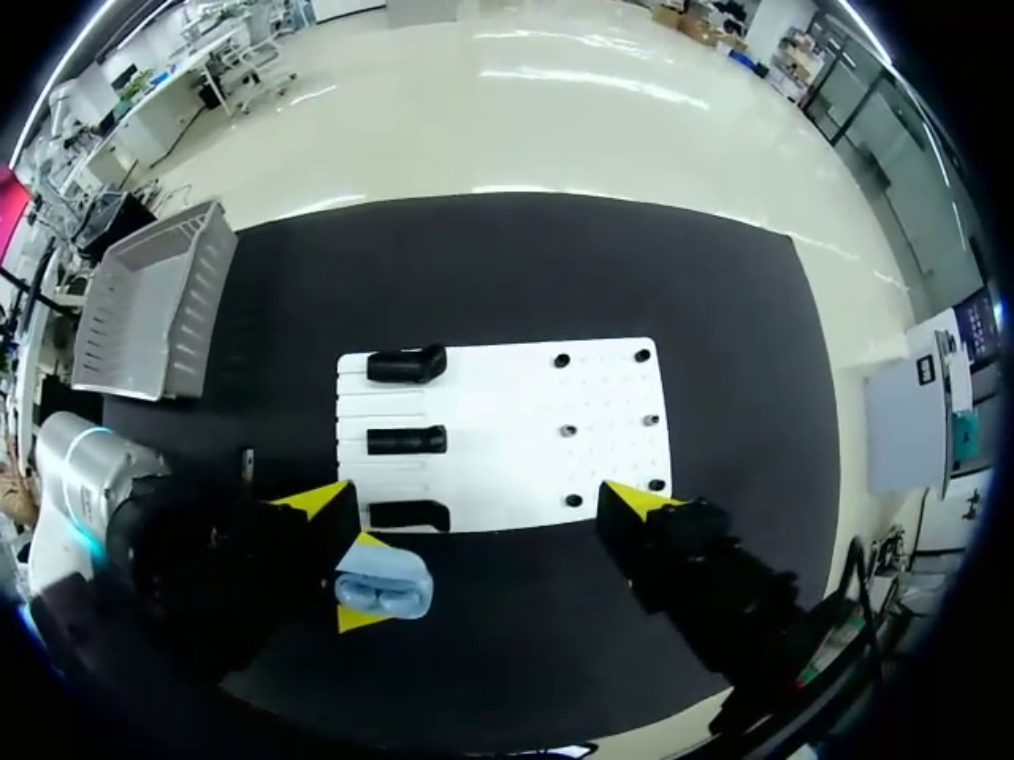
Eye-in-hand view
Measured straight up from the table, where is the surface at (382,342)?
0.0cm
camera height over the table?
28.4cm
